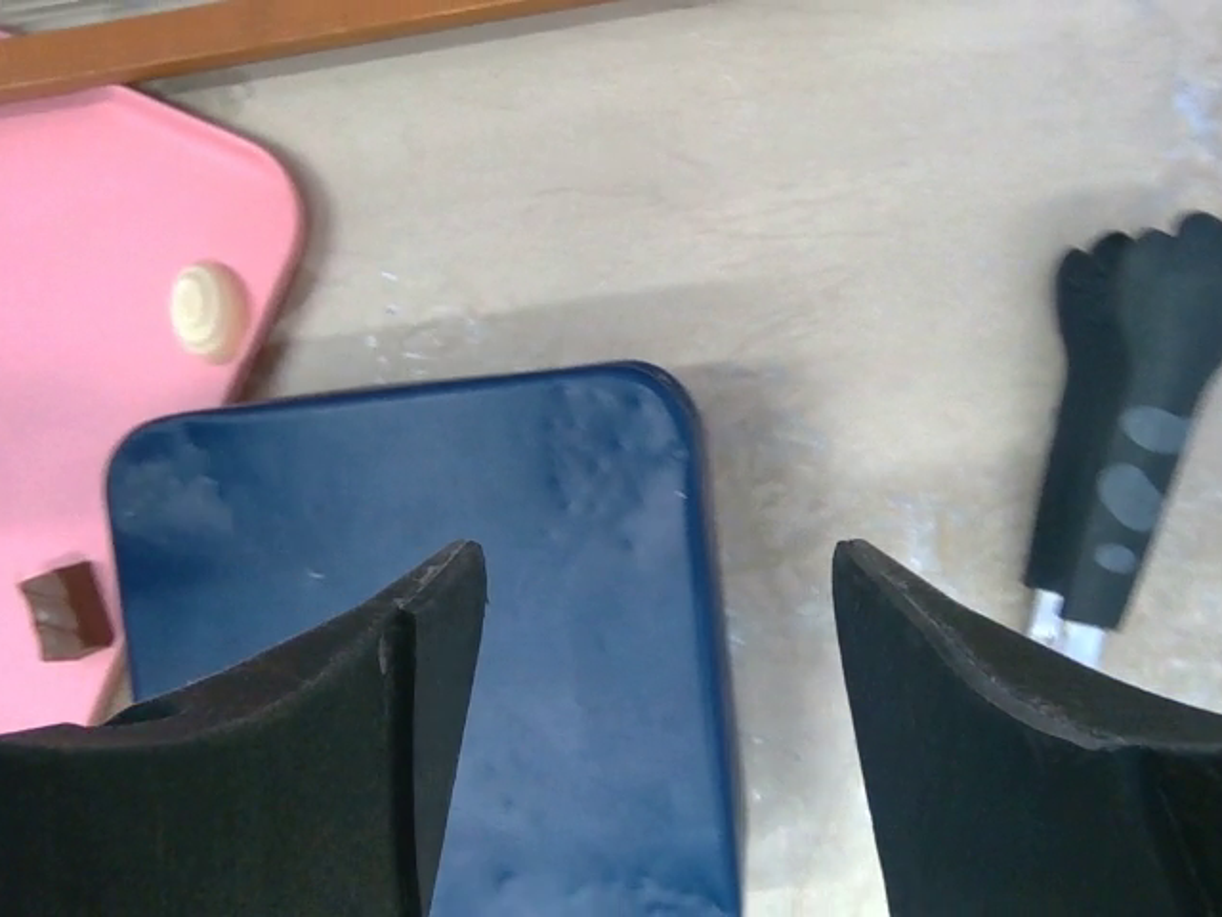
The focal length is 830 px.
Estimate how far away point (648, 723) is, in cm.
23.6
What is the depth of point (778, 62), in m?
0.303
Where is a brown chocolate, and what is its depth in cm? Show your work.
Position in the image: (63, 593)
Endpoints: (54, 569), (81, 657)
Size in the image = √((81 − 54)² + (657 − 569)²) = 92 px
Real size ≈ 3.5 cm
Depth = focal length × real size / size in the image = 830 × 3.5 / 92 = 31.6 cm
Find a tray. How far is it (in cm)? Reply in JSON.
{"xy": [12, 358], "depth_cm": 33.2}
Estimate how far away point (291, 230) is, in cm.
31.5
